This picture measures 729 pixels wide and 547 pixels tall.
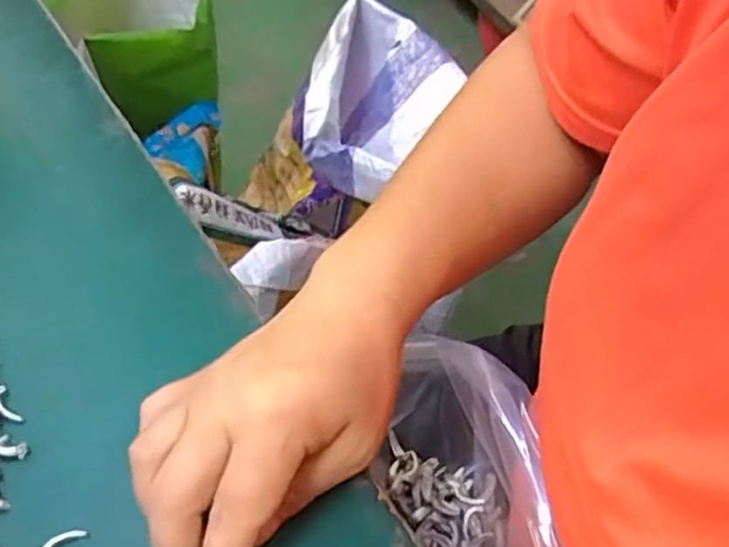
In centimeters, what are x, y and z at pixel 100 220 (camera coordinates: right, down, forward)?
(-14.1, -2.7, 37.9)

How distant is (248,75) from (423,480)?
1199mm

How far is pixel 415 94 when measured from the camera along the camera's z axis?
29.63 inches

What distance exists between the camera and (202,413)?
0.852 ft

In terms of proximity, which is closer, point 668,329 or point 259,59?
point 668,329

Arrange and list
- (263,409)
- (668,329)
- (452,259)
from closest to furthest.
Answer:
(668,329) < (263,409) < (452,259)

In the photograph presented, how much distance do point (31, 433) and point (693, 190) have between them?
276mm

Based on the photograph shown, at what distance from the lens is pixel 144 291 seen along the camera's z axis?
34.8cm

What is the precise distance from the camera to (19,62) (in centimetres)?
44.1

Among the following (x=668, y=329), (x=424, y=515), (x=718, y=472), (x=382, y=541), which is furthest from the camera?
(x=424, y=515)

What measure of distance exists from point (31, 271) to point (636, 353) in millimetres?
289

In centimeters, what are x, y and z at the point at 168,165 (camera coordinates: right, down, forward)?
(-16.6, -9.0, 60.1)

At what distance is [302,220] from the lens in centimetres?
72.9

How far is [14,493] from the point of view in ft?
0.936

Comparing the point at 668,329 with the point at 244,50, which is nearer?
the point at 668,329

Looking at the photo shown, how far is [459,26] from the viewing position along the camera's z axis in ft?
5.252

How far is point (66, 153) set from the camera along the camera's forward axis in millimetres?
410

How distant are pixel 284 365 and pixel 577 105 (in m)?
0.165

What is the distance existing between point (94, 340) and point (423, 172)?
0.573 feet

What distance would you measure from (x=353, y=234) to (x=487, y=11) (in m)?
1.117

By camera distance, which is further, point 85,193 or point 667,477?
point 85,193

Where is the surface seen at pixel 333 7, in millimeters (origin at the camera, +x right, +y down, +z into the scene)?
(-66, -568, 1555)

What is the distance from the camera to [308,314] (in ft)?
0.946
